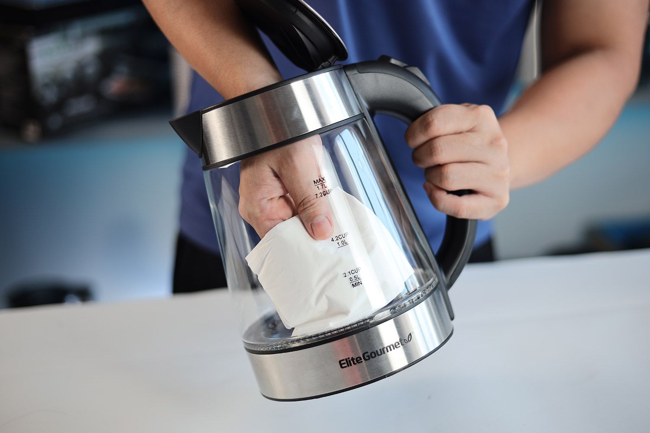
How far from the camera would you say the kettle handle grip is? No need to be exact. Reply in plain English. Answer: From where the picture was taken, the kettle handle grip is about 60 cm away.
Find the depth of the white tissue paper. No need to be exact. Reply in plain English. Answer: By my estimate, the white tissue paper is 53 cm from the camera.
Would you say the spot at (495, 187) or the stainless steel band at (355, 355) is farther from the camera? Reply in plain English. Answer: When the spot at (495, 187) and the stainless steel band at (355, 355) are compared by camera distance, the farther is the spot at (495, 187).
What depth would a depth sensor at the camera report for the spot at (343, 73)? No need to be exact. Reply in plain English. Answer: Along the camera's viewing axis, the spot at (343, 73) is 57 cm out.
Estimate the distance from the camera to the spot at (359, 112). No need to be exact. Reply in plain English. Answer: Seen from the camera, the spot at (359, 112) lies at a depth of 58 cm.
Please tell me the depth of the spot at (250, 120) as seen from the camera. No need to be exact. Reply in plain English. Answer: By my estimate, the spot at (250, 120) is 53 cm from the camera.
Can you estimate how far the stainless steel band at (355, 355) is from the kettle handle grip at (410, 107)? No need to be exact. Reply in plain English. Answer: The distance of the kettle handle grip at (410, 107) from the stainless steel band at (355, 355) is about 20 cm.
